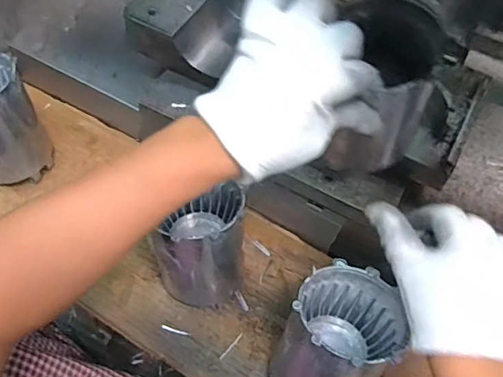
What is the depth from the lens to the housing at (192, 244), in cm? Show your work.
Opposite edges: (217, 185), (217, 307)
Real size parallel to the image plane: about 11.9 cm
Size in the image = 307 - 185 = 122 px
Focal length: about 490 px
Depth = focal length * real size / size in the image = 490 * 11.9 / 122 = 47.8 cm
